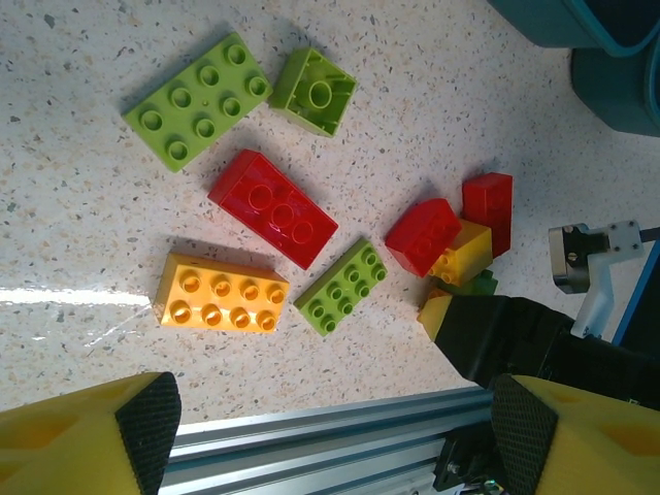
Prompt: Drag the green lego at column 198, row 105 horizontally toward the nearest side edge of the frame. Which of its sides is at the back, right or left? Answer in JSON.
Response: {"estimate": "right"}

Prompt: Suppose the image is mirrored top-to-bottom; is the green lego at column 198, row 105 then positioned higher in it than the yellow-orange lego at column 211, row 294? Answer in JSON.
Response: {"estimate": "no"}

